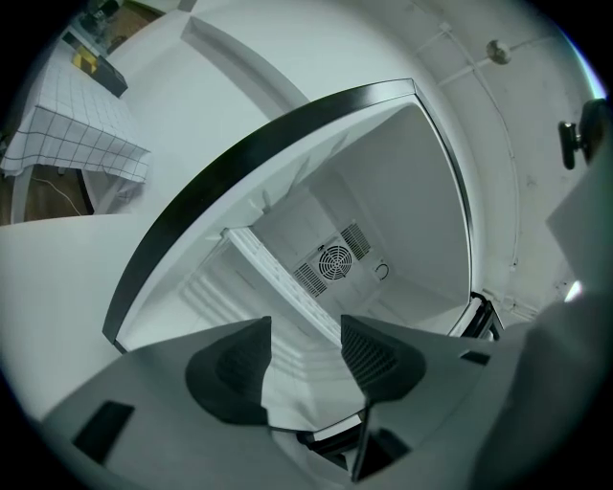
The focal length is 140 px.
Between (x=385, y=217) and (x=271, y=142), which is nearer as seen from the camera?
(x=271, y=142)

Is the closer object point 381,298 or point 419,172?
point 419,172

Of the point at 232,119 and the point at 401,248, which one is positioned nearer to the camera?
the point at 401,248

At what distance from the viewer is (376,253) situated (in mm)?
361

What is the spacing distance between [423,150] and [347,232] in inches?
8.82

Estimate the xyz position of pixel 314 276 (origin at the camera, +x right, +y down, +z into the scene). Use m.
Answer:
(0.018, 0.070, 0.331)

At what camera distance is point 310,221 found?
1.009 feet

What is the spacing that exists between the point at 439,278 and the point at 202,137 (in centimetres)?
76.0

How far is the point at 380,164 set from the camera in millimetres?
198

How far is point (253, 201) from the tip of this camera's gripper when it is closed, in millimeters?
102

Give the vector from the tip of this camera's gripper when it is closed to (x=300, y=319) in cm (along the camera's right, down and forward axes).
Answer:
(-2.5, 13.2, 23.4)

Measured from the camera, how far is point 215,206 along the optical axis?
0.249 ft

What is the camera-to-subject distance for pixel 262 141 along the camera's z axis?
7.4cm

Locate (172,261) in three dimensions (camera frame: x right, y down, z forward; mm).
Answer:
(-88, 10, 75)

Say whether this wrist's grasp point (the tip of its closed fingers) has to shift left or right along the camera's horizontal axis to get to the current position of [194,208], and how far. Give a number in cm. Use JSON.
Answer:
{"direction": "left", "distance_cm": 7.5}

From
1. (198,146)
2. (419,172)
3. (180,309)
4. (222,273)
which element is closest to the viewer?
(419,172)

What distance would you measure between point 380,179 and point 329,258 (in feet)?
0.647

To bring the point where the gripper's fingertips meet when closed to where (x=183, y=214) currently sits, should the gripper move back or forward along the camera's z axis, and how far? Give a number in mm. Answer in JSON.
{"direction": "back", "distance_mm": 38}

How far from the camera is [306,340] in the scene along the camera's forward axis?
1.187 feet

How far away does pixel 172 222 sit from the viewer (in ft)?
0.232

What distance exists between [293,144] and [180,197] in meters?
0.077

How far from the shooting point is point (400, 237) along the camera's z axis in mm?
284

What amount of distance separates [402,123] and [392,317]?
37.8 centimetres

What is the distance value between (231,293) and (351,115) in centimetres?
35.4

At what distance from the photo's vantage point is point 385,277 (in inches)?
15.01

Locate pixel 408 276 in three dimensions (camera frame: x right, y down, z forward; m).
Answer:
(0.276, 0.082, 0.343)

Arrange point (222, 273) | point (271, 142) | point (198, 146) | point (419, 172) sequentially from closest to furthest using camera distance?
point (271, 142) → point (419, 172) → point (222, 273) → point (198, 146)
